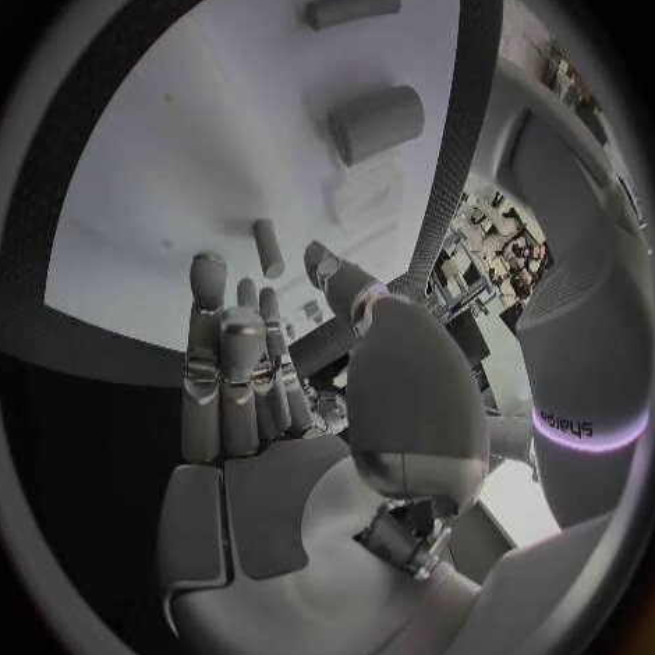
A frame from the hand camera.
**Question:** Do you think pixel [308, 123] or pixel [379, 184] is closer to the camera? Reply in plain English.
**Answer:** Comparing how far pixel [308, 123] and pixel [379, 184] are from the camera, the nearer is pixel [308, 123].

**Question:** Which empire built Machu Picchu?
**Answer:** The Inca Empire

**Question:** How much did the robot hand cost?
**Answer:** I can't tell its price from the photo.

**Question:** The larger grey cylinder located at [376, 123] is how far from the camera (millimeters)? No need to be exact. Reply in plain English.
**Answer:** Looking through the camera, the larger grey cylinder located at [376, 123] is about 86 mm away.

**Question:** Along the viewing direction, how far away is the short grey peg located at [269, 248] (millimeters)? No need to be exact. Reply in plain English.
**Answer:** The distance between the lens and the short grey peg located at [269, 248] is 120 mm.

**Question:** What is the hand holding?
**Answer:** Nothing that I can see

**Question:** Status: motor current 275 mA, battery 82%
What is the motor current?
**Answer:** 275 mA

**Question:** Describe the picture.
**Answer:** A grey robotic hand with jointed fingers reaches over a pale, dark-edged surface with several grey cylinders on it, with a cluttered room to the right.

